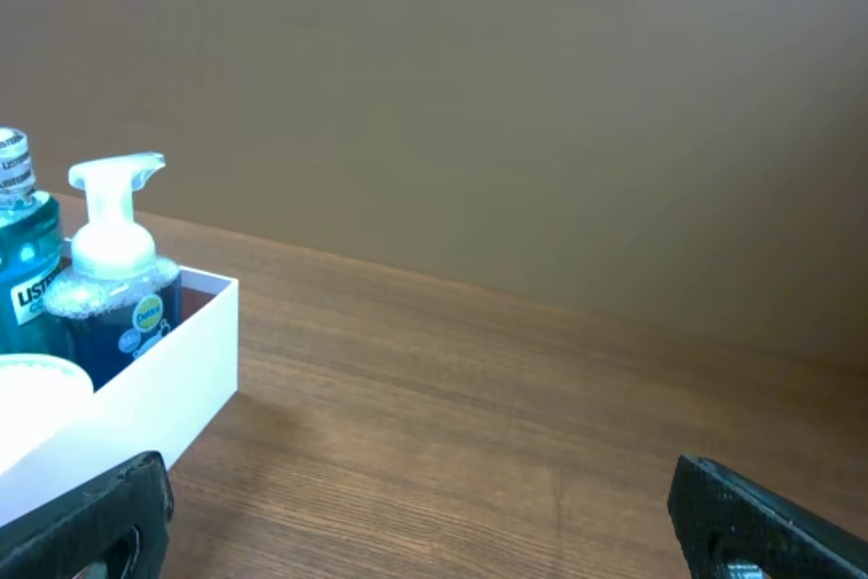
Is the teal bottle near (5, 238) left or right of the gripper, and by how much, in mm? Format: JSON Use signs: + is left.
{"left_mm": 230}
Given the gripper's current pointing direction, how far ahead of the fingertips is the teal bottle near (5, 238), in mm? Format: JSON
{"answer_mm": 188}
